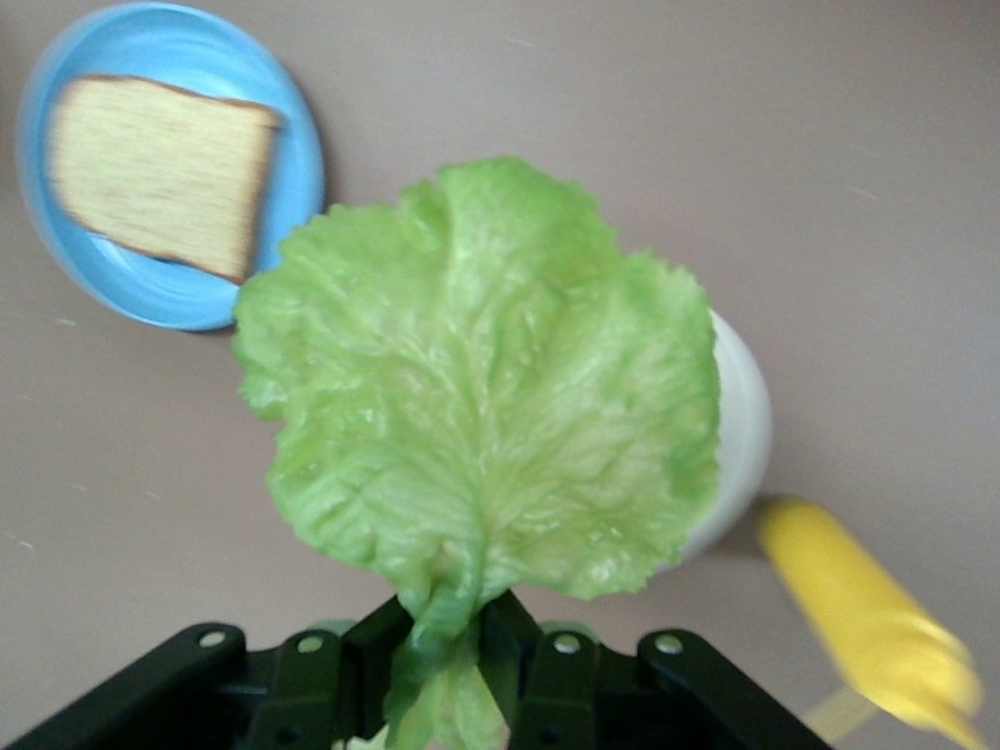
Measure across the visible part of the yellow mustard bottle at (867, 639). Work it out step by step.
True size ≈ 4.8 cm
Endpoints: (839, 669), (911, 595)
Size in pixels = √((911 - 839)² + (669 - 595)²) = 103 px
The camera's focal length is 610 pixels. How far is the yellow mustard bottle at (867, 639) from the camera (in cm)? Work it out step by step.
Distance = focal length × true size / size in pixels = 610 × 4.8 / 103 = 28.4 cm
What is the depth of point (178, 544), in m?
0.475
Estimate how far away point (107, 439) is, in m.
0.462
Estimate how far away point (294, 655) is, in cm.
10.6
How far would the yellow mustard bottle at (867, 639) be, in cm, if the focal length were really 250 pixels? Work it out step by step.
Distance = focal length × true size / size in pixels = 250 × 4.8 / 103 = 11.7 cm
